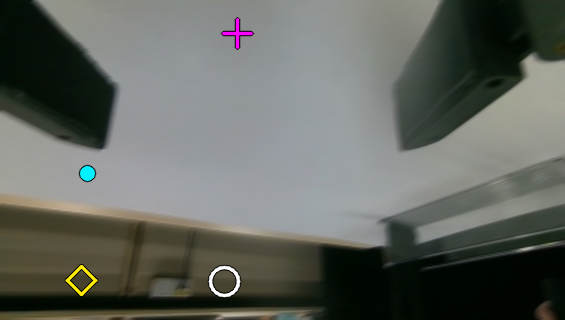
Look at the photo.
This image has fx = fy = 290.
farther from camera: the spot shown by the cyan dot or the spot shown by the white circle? The spot shown by the white circle.
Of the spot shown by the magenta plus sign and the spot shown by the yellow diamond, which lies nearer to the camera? The spot shown by the magenta plus sign.
